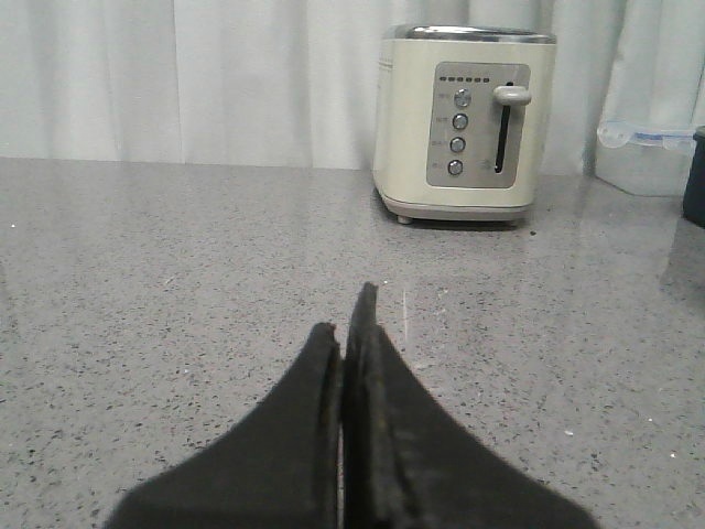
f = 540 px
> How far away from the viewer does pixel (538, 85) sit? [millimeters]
It's 473 mm away.
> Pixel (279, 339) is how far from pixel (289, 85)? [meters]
They're about 0.48 m apart.
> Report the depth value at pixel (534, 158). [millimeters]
About 505 mm.
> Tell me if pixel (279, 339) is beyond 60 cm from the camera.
No.
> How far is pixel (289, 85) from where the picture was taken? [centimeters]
About 72 cm from the camera.
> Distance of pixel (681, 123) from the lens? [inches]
I'd say 30 in.
